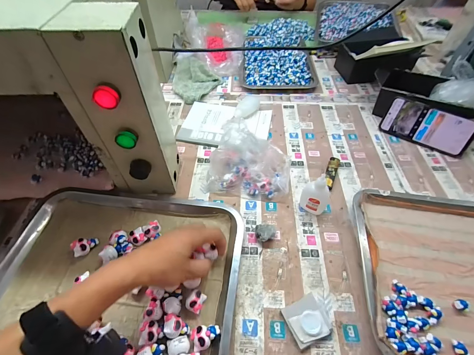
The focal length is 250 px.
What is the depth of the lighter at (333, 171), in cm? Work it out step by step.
Endpoints: (338, 158), (328, 188)
Actual span ≈ 6.4 cm
Span in the image = √((338 − 328)² + (188 − 158)²) = 32 px
Depth = focal length × actual span / span in the image = 250 × 6.4 / 32 = 50.0 cm
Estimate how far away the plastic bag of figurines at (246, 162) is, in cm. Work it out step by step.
Endpoints: (209, 161), (289, 161)
Actual span ≈ 14.8 cm
Span in the image = 289 − 209 = 80 px
Depth = focal length × actual span / span in the image = 250 × 14.8 / 80 = 46.2 cm
